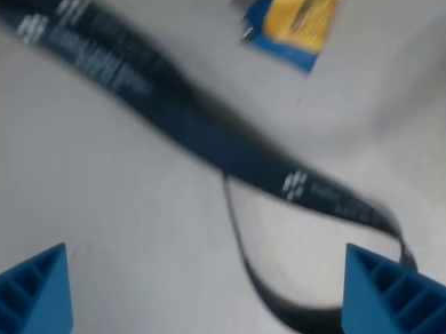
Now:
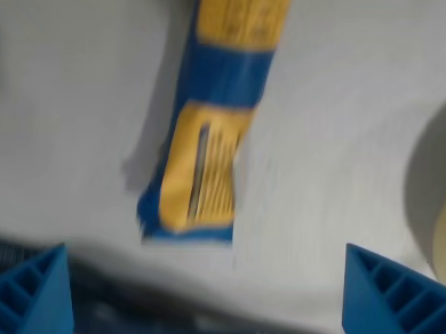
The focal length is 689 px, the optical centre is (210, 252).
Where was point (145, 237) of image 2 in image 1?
[245, 39]
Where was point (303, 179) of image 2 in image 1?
[381, 42]
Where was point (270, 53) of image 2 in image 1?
out of view
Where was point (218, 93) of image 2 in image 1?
out of view
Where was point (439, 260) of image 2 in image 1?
out of view
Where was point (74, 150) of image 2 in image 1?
out of view
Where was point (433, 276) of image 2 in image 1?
out of view
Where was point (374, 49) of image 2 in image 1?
out of view
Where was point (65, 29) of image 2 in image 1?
out of view
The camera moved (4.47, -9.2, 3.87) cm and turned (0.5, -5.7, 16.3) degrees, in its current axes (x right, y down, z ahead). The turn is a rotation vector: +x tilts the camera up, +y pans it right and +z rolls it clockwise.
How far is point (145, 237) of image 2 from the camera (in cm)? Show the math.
In image 1: (245, 39)
Lens distortion: small
With the camera's turn undone = (245, 39) rotated by (-0.5, 5.7, -16.3) degrees = (252, 33)
Disparity in y = 33 - 237 = -204 px
Pixels from centre = 33 - 252 = -219 px
Depth = (focal length * move down - pixels from centre * move ahead) / disparity = (689 * (-9.2) - (-219) * 3.87) / (-204) = (-6338.8 - (-847.53)) / (-204) = -5491.27 / (-204) = 26.9 cm
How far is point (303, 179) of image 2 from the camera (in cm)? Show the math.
In image 1: (381, 42)
Lens distortion: small
With the camera's turn undone = (381, 42) rotated by (-0.5, 5.7, -16.3) degrees = (387, -7)
Disparity in y = -7 - 179 = -186 px
Pixels from centre = -7 - 252 = -259 px
Depth = (focal length * move down - pixels from centre * move ahead) / disparity = (689 * (-9.2) - (-259) * 3.87) / (-186) = (-6338.8 - (-1002.33)) / (-186) = -5336.47 / (-186) = 28.7 cm
